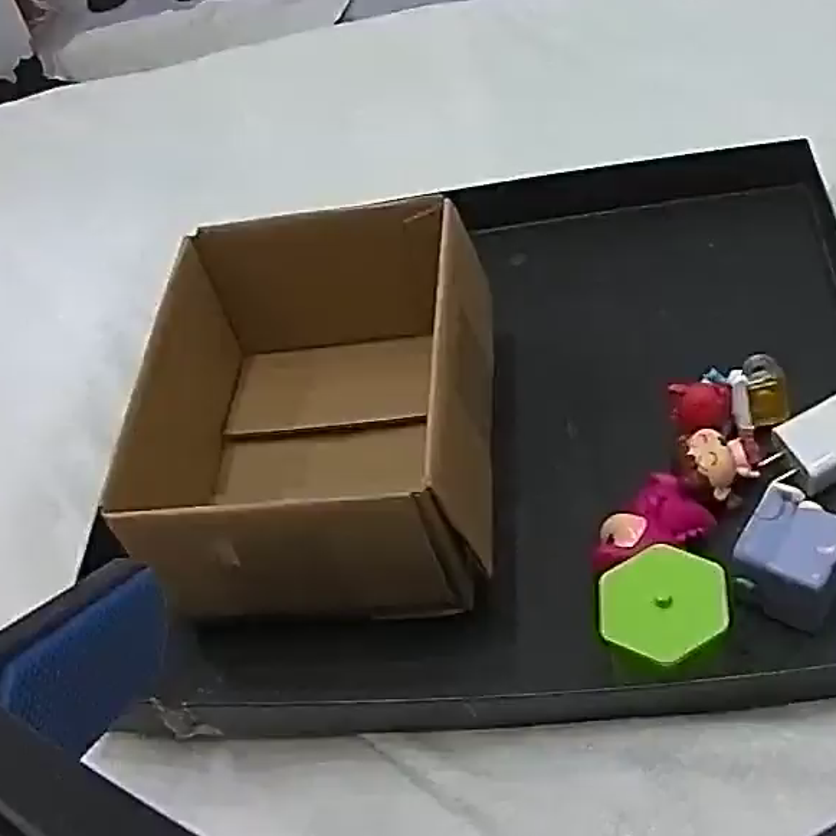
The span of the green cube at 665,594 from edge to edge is 5.2 cm.
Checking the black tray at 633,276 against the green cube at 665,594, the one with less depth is the green cube.
